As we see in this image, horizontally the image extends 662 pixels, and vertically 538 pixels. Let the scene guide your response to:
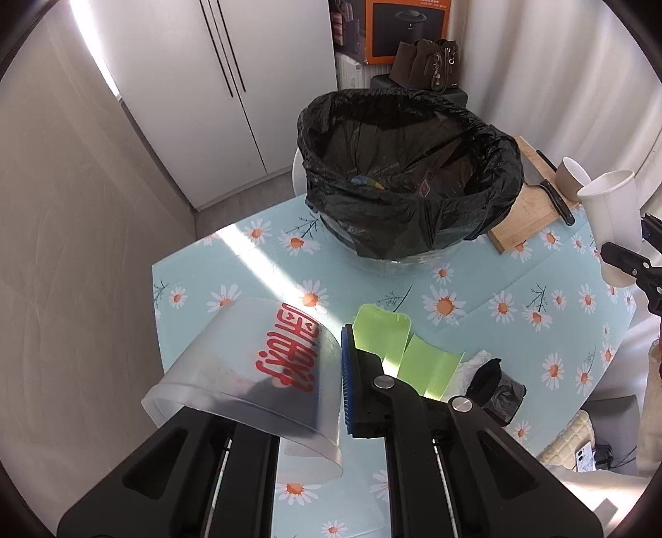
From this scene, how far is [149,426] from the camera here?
15.78 inches

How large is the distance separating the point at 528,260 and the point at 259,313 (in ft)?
1.524

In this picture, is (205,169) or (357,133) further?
(205,169)

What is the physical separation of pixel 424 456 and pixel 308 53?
4.424 feet

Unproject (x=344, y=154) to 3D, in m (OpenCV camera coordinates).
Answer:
(0.023, -0.182, 0.376)

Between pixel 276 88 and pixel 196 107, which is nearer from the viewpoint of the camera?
pixel 196 107

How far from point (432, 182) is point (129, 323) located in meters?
0.748

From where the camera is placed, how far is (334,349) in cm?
9.9

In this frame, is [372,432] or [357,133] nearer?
[372,432]

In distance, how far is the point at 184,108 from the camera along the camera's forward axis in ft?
2.806

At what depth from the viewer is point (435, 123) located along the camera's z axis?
0.316m

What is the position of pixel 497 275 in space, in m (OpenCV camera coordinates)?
(0.270, 0.011, 0.350)

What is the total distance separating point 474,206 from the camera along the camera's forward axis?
197 millimetres

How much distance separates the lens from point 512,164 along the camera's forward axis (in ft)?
0.652

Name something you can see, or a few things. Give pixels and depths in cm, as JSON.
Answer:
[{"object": "pale blue daisy-print cloth", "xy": [489, 290], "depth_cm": 34.1}, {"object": "grey floor", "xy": [232, 215], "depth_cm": 139.0}]

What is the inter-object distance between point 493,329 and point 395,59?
1.010 meters

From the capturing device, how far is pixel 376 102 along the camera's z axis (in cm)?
31.5

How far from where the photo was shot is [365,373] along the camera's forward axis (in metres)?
0.086
